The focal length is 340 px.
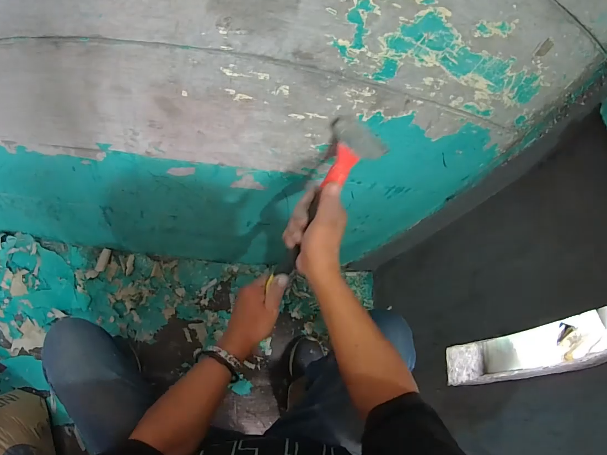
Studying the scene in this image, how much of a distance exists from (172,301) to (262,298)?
46.1 cm

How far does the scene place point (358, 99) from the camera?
0.366 metres

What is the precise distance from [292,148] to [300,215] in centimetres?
9.2

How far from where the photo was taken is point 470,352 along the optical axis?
0.707m

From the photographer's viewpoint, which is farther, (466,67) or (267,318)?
(267,318)

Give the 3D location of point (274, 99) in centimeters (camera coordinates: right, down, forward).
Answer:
(-3.2, -14.3, 35.9)

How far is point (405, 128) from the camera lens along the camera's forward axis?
1.373 ft

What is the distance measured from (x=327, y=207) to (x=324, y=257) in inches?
2.50

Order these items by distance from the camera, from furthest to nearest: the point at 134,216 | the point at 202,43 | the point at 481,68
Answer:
1. the point at 134,216
2. the point at 481,68
3. the point at 202,43

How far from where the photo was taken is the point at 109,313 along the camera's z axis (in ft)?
2.469

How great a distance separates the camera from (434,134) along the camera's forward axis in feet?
1.413

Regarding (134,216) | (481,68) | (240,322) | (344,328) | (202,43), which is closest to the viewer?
(202,43)

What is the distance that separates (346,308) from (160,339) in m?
0.576

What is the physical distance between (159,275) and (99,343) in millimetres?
512

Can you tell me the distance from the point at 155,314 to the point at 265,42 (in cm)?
74.5

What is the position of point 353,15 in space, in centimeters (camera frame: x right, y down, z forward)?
(4.7, -18.7, 25.8)

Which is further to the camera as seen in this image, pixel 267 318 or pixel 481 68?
pixel 267 318

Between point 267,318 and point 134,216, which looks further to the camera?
point 134,216

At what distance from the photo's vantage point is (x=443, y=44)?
28.7 cm

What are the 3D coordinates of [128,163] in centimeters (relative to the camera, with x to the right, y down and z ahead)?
(-26.1, -9.0, 45.1)

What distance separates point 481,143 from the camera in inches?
18.05

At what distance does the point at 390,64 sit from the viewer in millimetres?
316

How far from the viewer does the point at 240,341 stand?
1.481 ft
